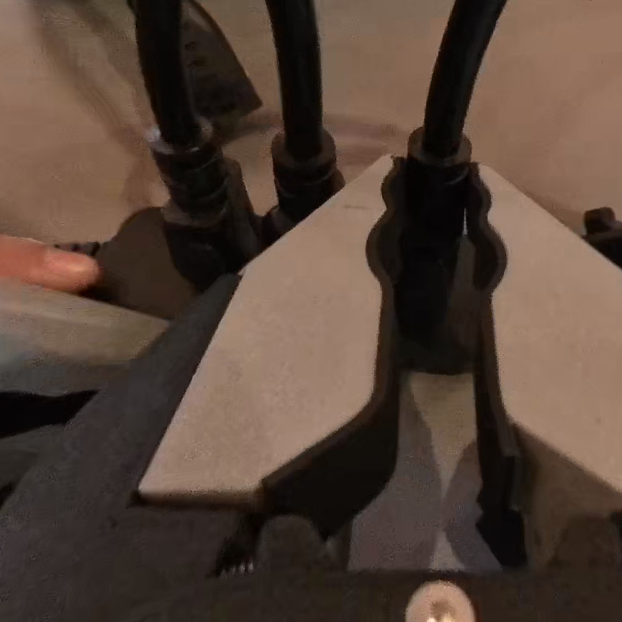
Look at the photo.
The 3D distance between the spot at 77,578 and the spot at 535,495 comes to 1.9 inches.
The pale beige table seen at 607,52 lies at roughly 8.5 inches from the camera.
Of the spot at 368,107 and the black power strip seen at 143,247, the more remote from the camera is the spot at 368,107.
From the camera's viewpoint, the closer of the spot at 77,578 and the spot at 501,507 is the spot at 77,578.
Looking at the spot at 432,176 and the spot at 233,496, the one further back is the spot at 432,176.
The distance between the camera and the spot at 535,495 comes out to 2.8 inches.
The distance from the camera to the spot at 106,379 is 6.5 inches.
